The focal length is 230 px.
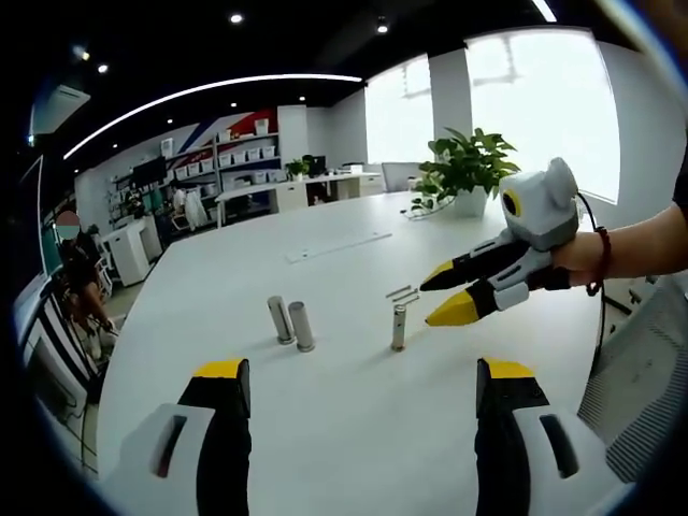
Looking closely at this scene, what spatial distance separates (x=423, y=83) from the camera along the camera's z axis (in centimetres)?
257.5

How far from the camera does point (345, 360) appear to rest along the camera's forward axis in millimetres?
251

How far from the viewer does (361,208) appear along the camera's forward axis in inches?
39.75

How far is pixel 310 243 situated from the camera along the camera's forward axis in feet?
2.022

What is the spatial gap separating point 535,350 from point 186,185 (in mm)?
5675

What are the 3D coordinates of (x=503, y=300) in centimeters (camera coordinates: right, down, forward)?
(12.9, 3.4, 16.9)

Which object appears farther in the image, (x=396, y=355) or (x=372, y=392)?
(x=396, y=355)

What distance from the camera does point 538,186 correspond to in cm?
13.8

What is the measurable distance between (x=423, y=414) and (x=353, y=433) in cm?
6.9

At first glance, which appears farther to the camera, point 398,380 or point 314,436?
point 398,380

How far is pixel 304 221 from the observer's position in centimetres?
83.7

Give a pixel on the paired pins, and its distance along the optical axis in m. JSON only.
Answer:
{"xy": [281, 318], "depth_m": 0.265}

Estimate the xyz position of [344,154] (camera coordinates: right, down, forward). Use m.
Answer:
(-0.309, -2.542, 4.983)

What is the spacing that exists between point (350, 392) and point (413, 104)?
3848 millimetres

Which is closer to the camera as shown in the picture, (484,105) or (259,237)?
(259,237)

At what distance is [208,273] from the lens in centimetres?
48.2

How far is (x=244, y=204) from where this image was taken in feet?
11.683

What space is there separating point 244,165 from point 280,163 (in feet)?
2.803
